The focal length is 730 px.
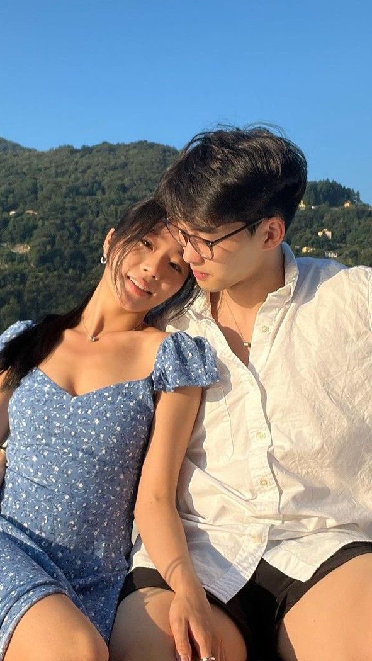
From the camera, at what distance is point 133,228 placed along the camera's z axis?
203 cm

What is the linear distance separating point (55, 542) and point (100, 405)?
354 millimetres

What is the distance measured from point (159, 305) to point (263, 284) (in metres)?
0.38

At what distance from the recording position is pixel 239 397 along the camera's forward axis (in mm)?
1850

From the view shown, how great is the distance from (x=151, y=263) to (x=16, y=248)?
8356 mm

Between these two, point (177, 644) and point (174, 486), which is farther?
point (174, 486)

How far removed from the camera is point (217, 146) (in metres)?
1.81

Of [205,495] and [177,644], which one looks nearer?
[177,644]

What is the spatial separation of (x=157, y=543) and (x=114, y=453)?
10.2 inches

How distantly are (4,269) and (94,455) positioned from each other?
16.1ft

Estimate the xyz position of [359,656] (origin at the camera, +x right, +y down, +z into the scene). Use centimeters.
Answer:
(35, 65, 145)

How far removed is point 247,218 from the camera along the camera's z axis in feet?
5.89

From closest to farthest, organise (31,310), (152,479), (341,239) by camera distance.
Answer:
(152,479), (31,310), (341,239)

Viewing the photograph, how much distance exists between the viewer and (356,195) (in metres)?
8.95

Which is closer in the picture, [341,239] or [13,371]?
[13,371]

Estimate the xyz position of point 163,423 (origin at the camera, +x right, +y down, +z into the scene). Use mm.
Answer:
(-57, 234, 1826)

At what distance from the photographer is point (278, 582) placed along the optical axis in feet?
5.54

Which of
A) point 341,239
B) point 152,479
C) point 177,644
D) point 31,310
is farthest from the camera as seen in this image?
point 341,239

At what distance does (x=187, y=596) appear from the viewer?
5.06 ft

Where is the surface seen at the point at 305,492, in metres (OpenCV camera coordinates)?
(0.29, 0.39, 1.75)

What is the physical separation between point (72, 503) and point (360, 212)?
25.7 feet

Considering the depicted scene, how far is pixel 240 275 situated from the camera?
1876 millimetres

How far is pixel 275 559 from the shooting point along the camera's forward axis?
5.58 ft
